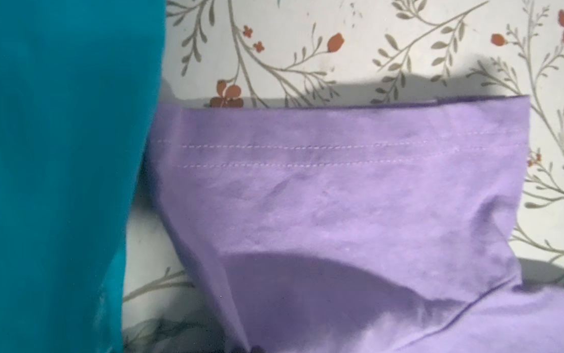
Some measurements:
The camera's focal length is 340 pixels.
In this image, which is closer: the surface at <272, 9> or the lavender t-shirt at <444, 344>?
Of the surface at <272, 9> and the lavender t-shirt at <444, 344>, the camera is closer to the surface at <272, 9>.
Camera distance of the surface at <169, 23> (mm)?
The distance between the lens and the surface at <169, 23> is 123 mm.
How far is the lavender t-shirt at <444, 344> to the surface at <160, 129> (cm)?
Between the lavender t-shirt at <444, 344> and the surface at <160, 129>, the distance is 14.6 cm.
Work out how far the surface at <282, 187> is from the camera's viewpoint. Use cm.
Along the camera's viewing axis, the surface at <282, 187> is 13.6 cm out.
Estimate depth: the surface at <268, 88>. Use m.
The distance from the camera to the surface at <268, 88> is 0.138 m.
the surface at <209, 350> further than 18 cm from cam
No.
